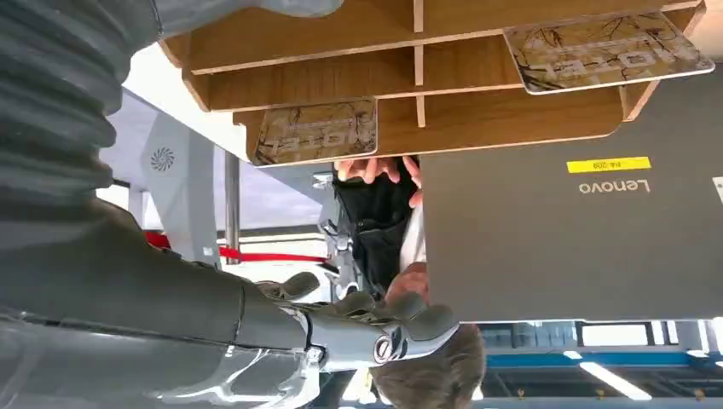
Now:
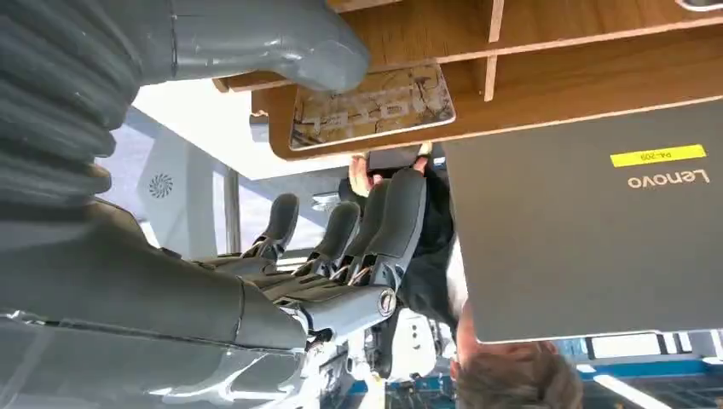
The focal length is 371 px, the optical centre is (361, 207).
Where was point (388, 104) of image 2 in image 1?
[330, 133]
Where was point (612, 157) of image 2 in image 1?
[568, 163]
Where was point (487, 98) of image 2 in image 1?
[420, 125]
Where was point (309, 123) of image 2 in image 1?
[270, 145]
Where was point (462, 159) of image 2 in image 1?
[434, 158]
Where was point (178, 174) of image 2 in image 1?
[180, 148]
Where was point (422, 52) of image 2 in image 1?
[362, 91]
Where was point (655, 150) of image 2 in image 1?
[606, 159]
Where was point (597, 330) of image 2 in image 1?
[535, 317]
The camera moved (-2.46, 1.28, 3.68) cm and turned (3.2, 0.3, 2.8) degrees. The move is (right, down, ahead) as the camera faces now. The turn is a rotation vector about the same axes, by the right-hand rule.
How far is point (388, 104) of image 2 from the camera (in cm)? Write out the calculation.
In image 1: (330, 133)
Lens distortion: small
Without the rotation = (330, 133) rotated by (-3.2, -0.3, -2.8) degrees = (325, 156)
Parallax in x = 325 - 388 = -63 px
Pixels from centre = 325 - 361 = -36 px
Depth = (focal length * move right - pixels from centre * move ahead) / parallax = (371 * (-2.46) - (-36) * 3.68) / (-63) = (-912.66 - (-132.48)) / (-63) = -780.18 / (-63) = 12.4 cm
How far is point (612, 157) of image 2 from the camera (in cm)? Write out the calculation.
In image 1: (568, 163)
Lens distortion: small
Without the rotation = (568, 163) rotated by (-3.2, -0.3, -2.8) degrees = (562, 174)
Parallax in x = 562 - 612 = -50 px
Pixels from centre = 562 - 361 = 201 px
Depth = (focal length * move right - pixels from centre * move ahead) / parallax = (371 * (-2.46) - 201 * 3.68) / (-50) = (-912.66 - 739.68) / (-50) = -1652.34 / (-50) = 33.0 cm
